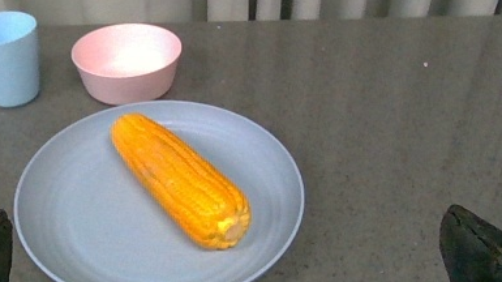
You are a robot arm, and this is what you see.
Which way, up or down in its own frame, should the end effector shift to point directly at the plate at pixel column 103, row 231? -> down
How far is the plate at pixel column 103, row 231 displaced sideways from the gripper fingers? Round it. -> 0.07 m left
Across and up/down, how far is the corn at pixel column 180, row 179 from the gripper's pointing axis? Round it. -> 0.01 m left, 0.17 m down
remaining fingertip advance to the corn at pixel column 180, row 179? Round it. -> 0.23 m
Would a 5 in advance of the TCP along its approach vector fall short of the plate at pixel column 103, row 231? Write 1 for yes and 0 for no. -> 1
